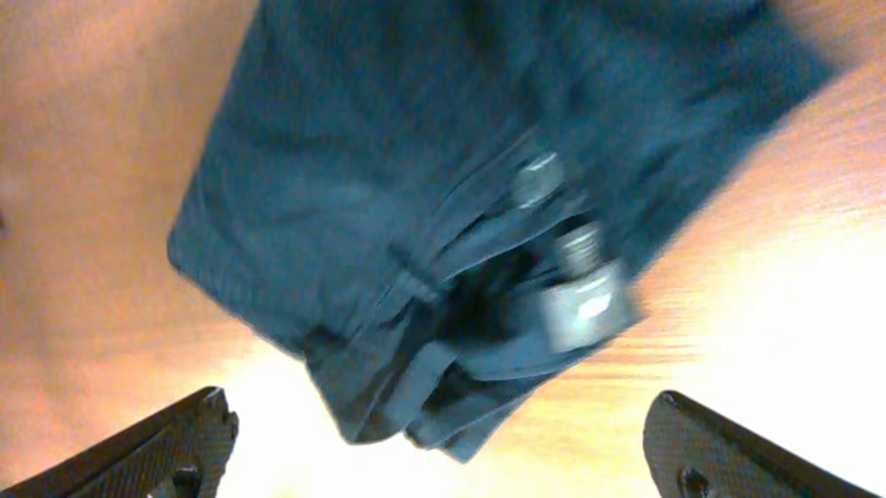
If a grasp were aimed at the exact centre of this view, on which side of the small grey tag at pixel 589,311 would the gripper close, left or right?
Left.
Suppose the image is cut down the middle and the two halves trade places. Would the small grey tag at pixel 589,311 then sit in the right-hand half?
No.
